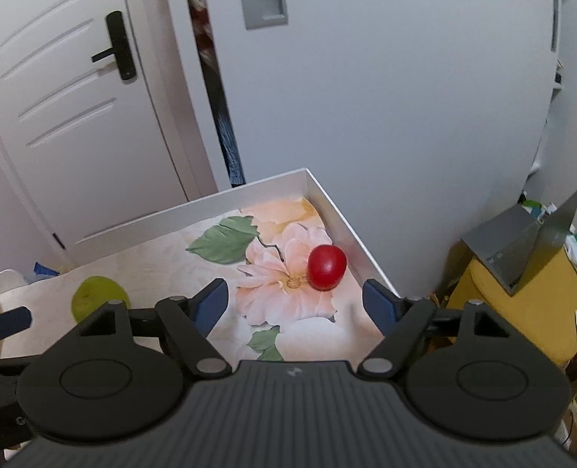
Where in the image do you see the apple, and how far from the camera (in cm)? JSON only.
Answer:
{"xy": [96, 295], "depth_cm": 17.7}

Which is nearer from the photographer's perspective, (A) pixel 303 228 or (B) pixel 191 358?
(B) pixel 191 358

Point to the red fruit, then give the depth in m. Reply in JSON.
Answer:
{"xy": [326, 267], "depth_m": 0.207}

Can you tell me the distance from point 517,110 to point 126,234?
0.768m

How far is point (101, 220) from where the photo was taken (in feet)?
3.691

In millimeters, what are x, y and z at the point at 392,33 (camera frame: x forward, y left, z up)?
(268, -130, 248)

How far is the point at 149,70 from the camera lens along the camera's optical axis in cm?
79.8

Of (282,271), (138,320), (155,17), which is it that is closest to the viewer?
(138,320)

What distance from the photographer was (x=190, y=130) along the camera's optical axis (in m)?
1.014

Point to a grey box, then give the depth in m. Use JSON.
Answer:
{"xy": [517, 245], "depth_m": 0.565}

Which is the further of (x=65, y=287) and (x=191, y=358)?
(x=65, y=287)

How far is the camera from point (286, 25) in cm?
23.4

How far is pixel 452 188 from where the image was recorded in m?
0.522

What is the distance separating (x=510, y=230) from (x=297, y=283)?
0.713 metres

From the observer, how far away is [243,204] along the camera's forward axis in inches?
10.73

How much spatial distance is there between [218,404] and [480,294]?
67.9 cm

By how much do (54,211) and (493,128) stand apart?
64.52 inches

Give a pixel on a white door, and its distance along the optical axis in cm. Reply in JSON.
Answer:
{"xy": [81, 117], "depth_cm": 80.4}

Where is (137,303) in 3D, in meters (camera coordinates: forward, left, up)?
(0.224, 0.136, -0.064)

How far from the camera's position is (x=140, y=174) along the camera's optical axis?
1063 mm

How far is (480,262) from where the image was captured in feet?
1.873
